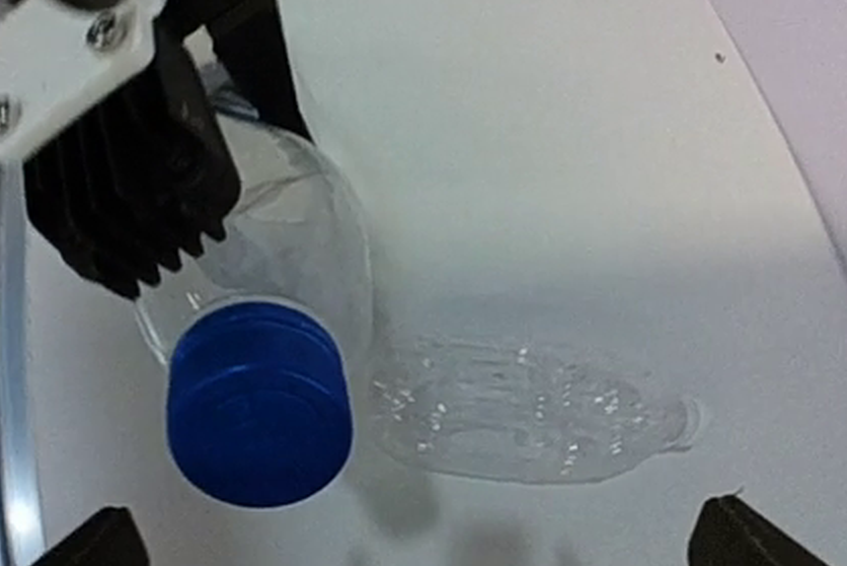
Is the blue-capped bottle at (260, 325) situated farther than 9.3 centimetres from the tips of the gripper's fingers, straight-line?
No.

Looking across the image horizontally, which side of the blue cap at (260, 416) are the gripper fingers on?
right

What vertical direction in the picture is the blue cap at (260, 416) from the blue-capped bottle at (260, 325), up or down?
down

